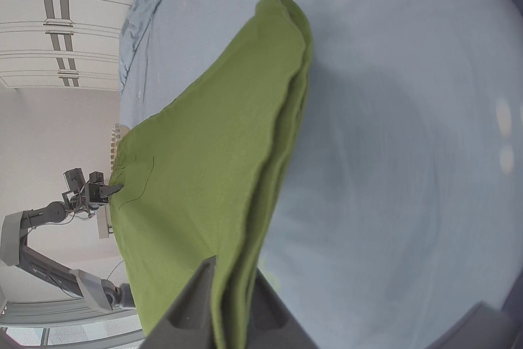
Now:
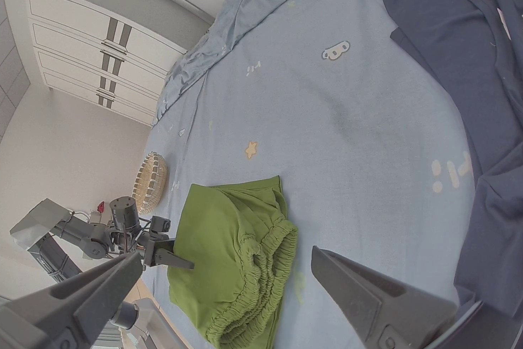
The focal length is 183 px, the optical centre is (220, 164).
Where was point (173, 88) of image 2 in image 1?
[125, 46]
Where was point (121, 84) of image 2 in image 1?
[79, 58]
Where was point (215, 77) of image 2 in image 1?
[158, 20]
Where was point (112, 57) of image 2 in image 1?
[60, 35]
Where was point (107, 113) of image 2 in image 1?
[77, 91]
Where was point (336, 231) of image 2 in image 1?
[315, 224]
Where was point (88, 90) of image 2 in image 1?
[50, 76]
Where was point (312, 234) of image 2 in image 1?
[280, 225]
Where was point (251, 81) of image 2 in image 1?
[190, 10]
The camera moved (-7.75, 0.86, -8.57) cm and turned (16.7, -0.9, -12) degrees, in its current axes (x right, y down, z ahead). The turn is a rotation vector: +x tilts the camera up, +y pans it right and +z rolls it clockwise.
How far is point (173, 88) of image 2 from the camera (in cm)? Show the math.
Match in image 1: (125, 46)
Lens distortion: too large to triangulate
Depth by eye ≈ 101.1 cm
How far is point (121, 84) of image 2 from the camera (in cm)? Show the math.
Match in image 1: (79, 58)
Lens distortion: too large to triangulate
Depth by eye ≈ 175.5 cm
